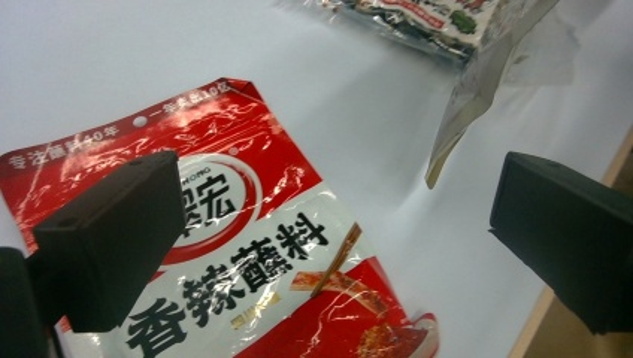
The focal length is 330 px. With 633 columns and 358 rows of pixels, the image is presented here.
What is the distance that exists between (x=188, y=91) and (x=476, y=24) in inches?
10.25

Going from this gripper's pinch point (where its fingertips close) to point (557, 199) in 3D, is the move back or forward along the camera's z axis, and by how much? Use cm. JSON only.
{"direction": "back", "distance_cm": 4.0}

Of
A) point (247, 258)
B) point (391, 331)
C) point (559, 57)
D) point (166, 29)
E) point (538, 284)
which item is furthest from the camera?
point (559, 57)

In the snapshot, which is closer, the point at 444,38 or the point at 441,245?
the point at 441,245

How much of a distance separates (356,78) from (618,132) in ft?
0.757

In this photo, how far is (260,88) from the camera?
24.7 centimetres

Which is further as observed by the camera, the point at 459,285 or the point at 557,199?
the point at 459,285

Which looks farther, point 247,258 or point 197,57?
point 197,57

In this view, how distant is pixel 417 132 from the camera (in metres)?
0.246

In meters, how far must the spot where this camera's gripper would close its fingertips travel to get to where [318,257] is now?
0.087

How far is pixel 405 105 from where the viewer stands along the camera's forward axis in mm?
258

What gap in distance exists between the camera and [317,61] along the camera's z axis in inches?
10.62

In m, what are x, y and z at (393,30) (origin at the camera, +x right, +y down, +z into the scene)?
(0.067, -0.130, 0.281)

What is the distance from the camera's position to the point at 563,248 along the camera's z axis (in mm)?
68

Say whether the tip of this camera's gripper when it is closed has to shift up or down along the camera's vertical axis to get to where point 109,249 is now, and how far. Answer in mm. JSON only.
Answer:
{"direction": "down", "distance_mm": 18}

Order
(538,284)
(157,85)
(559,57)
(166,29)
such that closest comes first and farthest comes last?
(538,284), (157,85), (166,29), (559,57)

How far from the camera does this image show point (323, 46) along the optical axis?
28.0 centimetres

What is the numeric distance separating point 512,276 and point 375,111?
5.75 inches

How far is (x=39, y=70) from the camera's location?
0.230m

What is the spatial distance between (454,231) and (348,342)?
103mm

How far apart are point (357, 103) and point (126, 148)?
16.3cm

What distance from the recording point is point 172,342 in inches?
5.91

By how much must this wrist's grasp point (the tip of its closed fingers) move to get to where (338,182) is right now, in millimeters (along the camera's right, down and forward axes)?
(10, 7, 107)

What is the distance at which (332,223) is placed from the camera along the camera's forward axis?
196mm

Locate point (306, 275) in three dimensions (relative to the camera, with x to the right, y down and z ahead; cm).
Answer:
(-0.5, 5.1, 17.3)

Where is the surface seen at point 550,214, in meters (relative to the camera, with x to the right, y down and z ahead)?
(0.051, 0.008, 0.070)

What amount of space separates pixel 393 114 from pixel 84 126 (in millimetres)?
217
